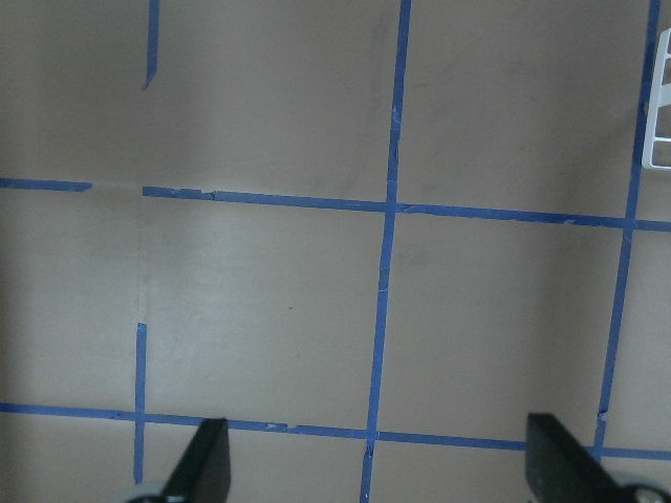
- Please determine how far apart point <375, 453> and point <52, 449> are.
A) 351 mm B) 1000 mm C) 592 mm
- A)
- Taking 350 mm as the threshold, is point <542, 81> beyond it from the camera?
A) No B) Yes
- B)
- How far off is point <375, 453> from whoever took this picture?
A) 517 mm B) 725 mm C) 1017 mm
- A)
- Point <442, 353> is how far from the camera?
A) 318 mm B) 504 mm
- B)
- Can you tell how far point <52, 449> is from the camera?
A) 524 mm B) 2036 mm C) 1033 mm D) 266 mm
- A)
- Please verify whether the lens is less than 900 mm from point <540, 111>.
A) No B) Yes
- B)
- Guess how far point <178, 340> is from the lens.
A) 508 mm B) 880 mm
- A)
